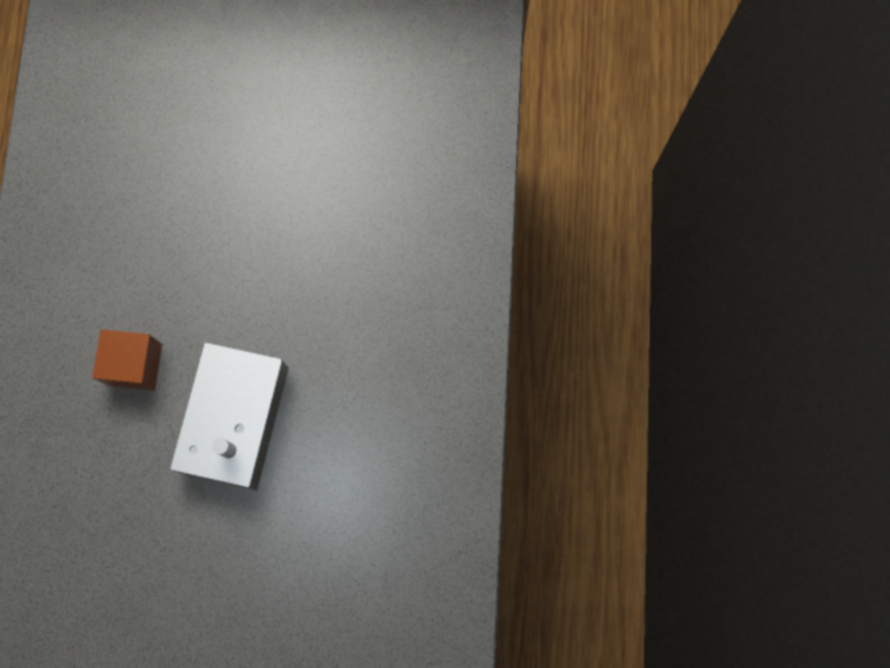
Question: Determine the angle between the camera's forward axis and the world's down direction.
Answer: 12°

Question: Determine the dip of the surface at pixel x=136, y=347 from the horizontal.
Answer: 0°

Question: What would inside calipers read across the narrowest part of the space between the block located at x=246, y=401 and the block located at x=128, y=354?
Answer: 0.05 m

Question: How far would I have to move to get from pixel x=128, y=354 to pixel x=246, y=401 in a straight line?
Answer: 0.12 m

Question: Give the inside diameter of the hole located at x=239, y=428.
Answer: 0.01 m

